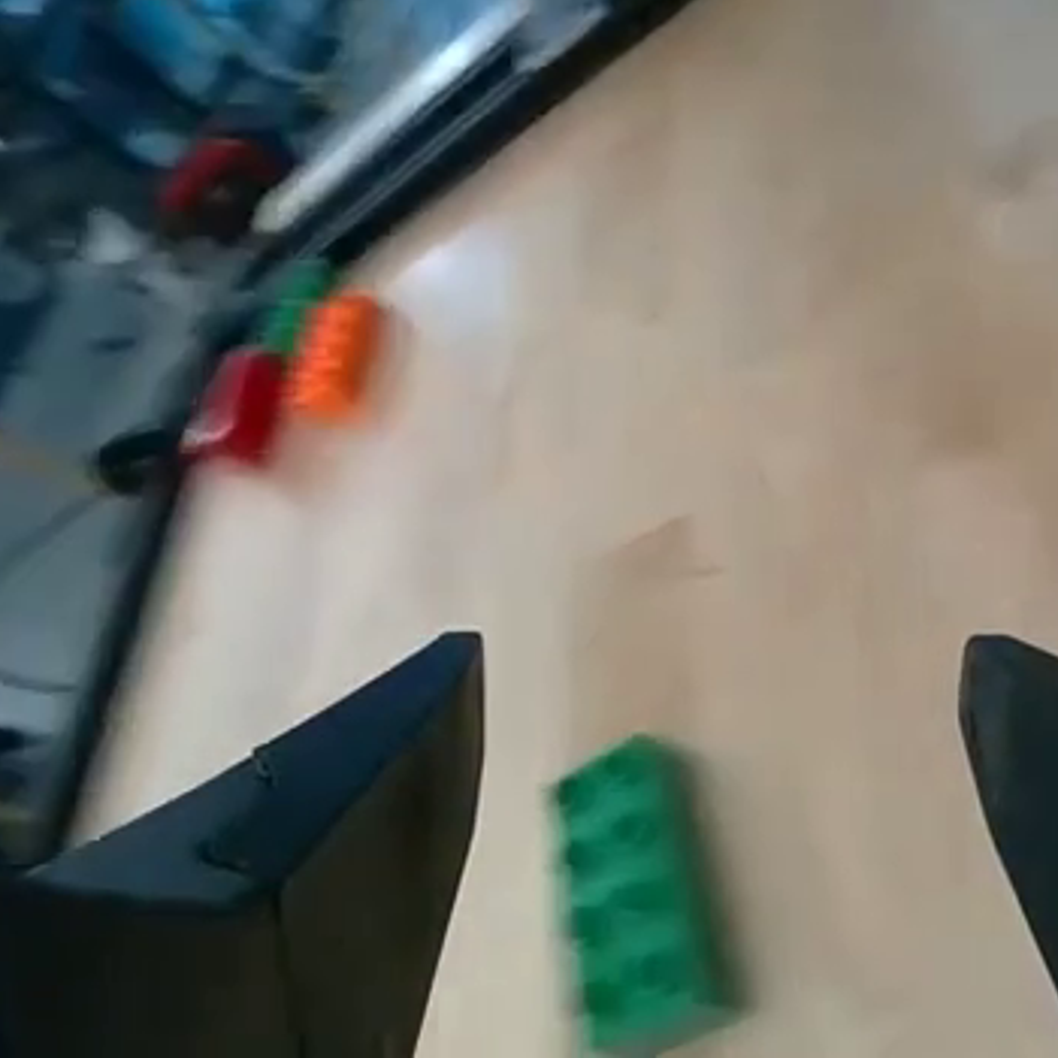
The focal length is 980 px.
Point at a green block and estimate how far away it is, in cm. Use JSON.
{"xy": [642, 926], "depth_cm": 21.0}
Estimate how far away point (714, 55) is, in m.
0.408
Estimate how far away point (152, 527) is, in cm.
53.8
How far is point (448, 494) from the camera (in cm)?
38.3
